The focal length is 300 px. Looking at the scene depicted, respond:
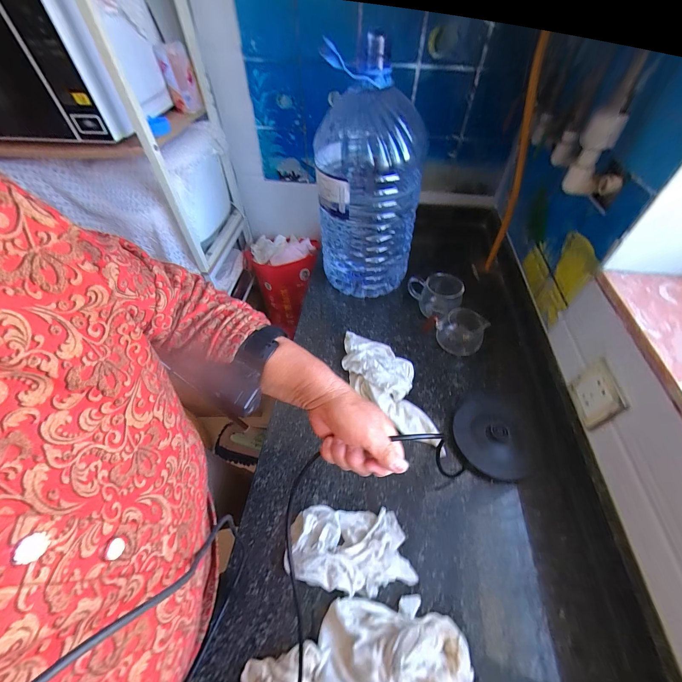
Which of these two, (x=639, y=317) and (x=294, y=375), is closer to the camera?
(x=294, y=375)

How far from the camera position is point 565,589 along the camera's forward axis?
0.41 meters

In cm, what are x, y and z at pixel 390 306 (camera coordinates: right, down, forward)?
(12.7, -8.9, 77.2)

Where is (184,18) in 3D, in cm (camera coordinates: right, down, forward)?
(-33.0, -68.0, 63.6)

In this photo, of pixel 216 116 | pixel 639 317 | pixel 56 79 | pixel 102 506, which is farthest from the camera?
pixel 216 116

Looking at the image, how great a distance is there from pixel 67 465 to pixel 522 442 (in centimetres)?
60.2

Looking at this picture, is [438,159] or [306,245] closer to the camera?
[438,159]

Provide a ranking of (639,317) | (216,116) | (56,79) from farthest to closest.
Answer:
(216,116)
(56,79)
(639,317)

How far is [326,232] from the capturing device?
2.245 ft

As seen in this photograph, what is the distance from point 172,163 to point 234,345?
602 mm

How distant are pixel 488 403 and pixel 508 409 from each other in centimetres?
3.6

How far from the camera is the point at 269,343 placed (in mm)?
331

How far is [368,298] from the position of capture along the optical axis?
0.78 m

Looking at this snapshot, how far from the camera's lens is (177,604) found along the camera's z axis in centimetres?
21.6

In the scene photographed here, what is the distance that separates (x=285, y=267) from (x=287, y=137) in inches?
14.31

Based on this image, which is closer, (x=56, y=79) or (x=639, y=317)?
(x=639, y=317)

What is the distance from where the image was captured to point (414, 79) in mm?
826

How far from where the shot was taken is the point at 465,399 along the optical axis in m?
0.58

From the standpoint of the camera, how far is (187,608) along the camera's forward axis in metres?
0.23

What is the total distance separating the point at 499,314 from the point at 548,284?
5.08 inches

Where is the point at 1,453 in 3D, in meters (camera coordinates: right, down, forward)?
(-0.165, 0.055, 0.147)

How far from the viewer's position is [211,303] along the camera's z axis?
0.34 metres

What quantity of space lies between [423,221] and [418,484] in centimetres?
80.7
